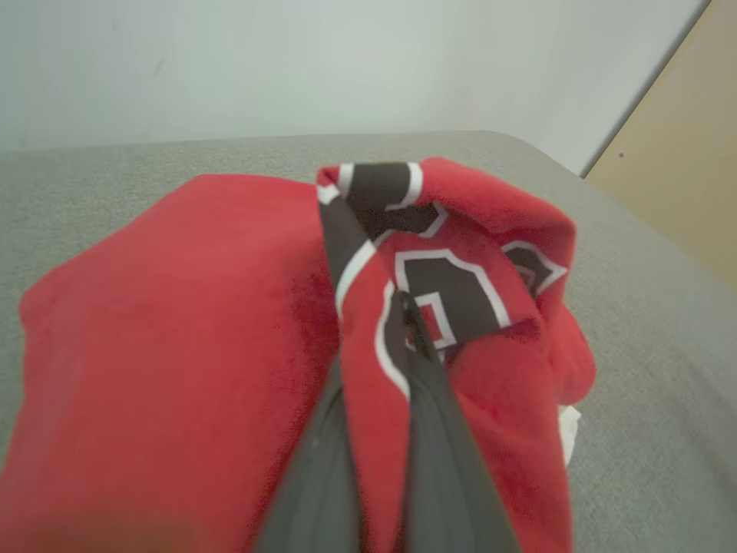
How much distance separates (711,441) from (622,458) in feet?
0.302

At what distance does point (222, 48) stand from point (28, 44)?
6.52 inches

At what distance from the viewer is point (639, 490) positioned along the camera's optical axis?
0.584 feet

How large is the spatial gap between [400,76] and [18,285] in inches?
20.93

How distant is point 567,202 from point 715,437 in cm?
28.8

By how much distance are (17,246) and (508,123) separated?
32.27 inches

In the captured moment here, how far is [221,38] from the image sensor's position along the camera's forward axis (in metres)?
0.392

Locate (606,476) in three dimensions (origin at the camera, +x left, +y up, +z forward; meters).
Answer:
(-0.122, -0.103, 0.177)

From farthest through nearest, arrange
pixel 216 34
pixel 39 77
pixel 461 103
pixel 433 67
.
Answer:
1. pixel 461 103
2. pixel 433 67
3. pixel 216 34
4. pixel 39 77

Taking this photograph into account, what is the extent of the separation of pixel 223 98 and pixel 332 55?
14.7cm

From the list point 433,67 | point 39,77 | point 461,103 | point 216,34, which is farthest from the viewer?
point 461,103

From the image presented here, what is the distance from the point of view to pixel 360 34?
47.3cm

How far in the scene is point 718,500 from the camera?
187mm

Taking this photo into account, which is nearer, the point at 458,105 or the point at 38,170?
the point at 38,170

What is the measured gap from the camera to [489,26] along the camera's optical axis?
579 mm

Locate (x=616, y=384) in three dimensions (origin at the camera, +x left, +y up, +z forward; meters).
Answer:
(-0.160, -0.069, 0.226)

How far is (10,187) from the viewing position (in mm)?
195

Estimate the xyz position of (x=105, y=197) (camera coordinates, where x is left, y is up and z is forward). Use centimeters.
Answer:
(14.7, 4.4, 21.0)

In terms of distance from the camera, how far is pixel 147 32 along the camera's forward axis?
35.3 centimetres

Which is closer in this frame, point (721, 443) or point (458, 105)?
point (721, 443)

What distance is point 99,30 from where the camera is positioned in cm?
33.2

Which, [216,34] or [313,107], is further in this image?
[313,107]

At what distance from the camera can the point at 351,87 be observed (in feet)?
1.692
